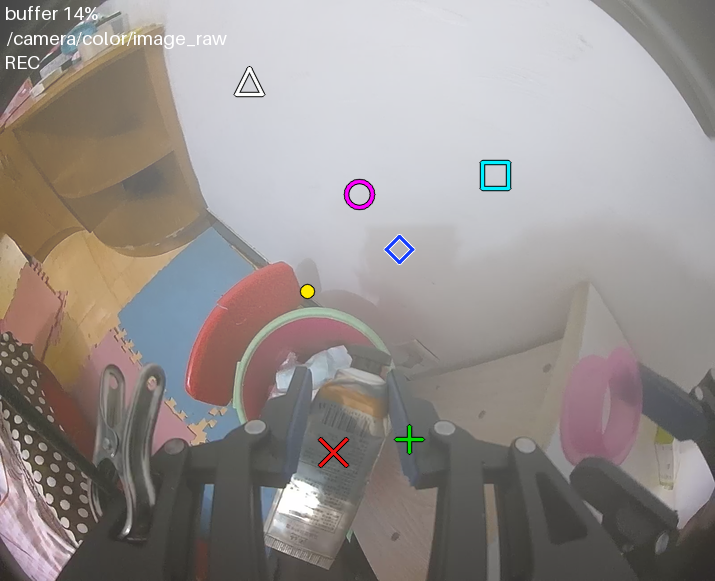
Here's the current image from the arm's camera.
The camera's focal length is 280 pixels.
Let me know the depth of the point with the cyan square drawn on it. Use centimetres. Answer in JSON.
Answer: {"estimate_cm": 21.5}
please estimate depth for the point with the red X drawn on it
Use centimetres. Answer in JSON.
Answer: {"estimate_cm": 9.9}
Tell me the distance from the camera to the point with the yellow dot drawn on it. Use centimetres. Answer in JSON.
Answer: {"estimate_cm": 78.3}
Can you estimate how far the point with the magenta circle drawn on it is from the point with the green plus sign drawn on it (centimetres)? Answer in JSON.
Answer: {"estimate_cm": 34.6}
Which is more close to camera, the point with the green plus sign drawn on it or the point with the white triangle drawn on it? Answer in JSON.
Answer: {"estimate": "point with the green plus sign drawn on it"}
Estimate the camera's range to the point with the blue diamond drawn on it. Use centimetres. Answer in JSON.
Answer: {"estimate_cm": 39.8}
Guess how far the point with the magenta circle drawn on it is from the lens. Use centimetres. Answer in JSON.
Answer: {"estimate_cm": 36.1}
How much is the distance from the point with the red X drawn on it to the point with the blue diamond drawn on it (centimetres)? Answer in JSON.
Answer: {"estimate_cm": 34.2}
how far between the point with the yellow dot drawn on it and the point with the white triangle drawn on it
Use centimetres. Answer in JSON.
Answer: {"estimate_cm": 58.0}
